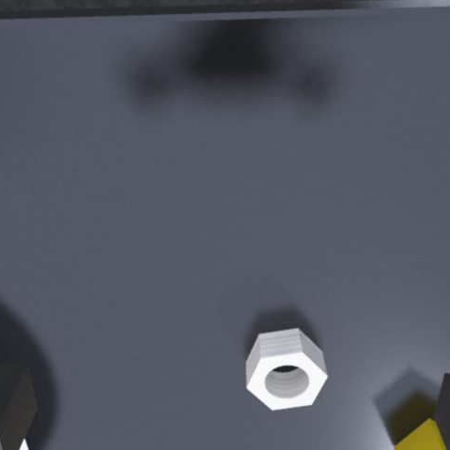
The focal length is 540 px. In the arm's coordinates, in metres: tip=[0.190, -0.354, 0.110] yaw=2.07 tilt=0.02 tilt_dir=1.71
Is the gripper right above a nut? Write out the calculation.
Nut: at (287, 382)
Where the gripper would land: (232, 177)
Error right in the image ≈ 0.028 m
Error up in the image ≈ -0.104 m
Image right, in the arm's axes = (cos(yaw), sin(yaw)) = (cos(2.07), sin(2.07)) = (-0.479, 0.878)
Image up, in the arm's axes = (-sin(yaw), cos(yaw)) = (-0.878, -0.479)
Move = error right × image right + error up × image up = 0.028 × (-0.479, 0.878) + (-0.104) × (-0.878, -0.479) = (0.078, 0.074) m
Goal = tip + move = (0.190, -0.354) + (0.078, 0.074) = (0.268, -0.280) m
Distance to move = √(0.078² + 0.074²) = 0.108 m
Lined up (within 0.02 m)? 0.108 ≥ 0.02, so no
